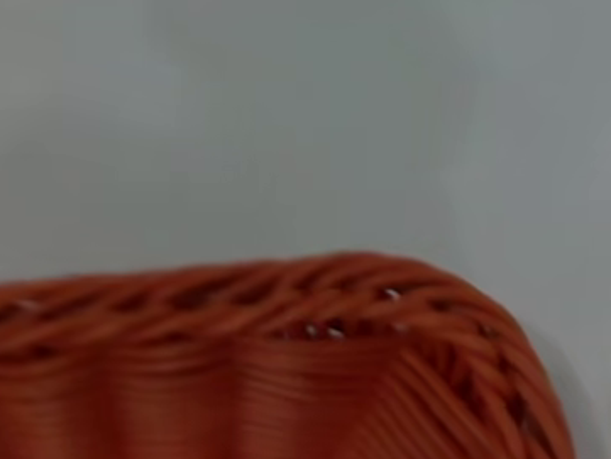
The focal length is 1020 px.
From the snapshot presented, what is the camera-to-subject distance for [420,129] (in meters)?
0.338

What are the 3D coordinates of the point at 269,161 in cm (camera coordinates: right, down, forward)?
(-1.1, -2.2, 33.1)

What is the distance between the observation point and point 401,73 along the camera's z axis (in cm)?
34.4

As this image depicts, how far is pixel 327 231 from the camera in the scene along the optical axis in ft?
1.066

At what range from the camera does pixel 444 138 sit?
1.107 feet

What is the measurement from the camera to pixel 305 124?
1.102 ft

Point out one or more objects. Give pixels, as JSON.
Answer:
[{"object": "basket", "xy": [430, 424]}]

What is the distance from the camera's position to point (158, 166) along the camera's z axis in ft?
1.080

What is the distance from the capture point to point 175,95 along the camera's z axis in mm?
337

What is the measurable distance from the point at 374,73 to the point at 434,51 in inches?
0.86

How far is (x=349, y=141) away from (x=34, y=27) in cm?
11.0

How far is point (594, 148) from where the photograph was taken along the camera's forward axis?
13.38 inches

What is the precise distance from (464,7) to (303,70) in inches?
2.37

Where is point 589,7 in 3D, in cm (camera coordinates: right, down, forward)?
(9.7, -7.6, 35.6)

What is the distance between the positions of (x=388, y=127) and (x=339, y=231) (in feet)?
0.130
